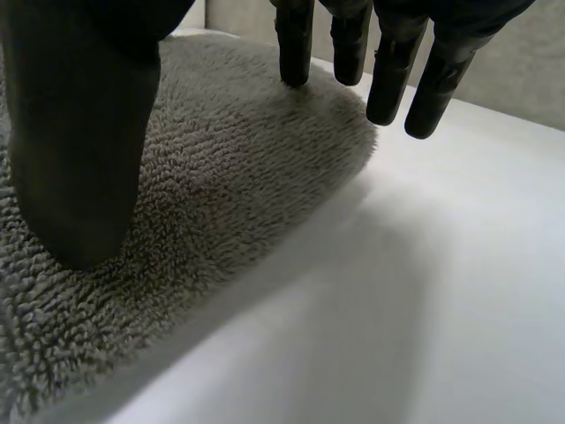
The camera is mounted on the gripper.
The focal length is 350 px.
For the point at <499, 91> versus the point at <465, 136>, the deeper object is the point at <499, 91>.
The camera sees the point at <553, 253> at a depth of 10.5 in.
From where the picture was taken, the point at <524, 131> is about 18.1 in away.
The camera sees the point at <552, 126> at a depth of 19.1 in.
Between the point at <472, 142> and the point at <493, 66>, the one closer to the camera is the point at <472, 142>.
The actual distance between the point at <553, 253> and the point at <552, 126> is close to 12.5 in.
